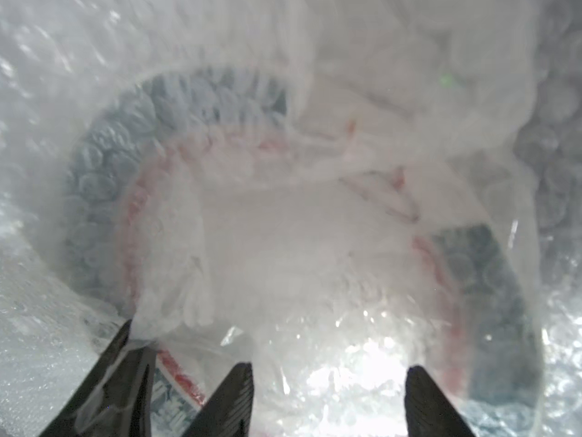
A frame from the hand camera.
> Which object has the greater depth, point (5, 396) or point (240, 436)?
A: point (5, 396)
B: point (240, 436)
A
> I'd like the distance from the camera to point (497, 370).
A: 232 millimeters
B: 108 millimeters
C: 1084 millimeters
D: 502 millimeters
B
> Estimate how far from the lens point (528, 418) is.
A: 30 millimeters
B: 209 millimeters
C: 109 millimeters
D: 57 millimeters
C
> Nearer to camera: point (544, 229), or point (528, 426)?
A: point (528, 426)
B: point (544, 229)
B
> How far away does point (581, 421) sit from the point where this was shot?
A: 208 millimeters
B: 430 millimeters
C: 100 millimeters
C
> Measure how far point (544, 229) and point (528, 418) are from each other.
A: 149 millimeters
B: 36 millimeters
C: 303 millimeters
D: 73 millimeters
D
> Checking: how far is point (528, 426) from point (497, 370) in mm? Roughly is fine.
26 millimeters.
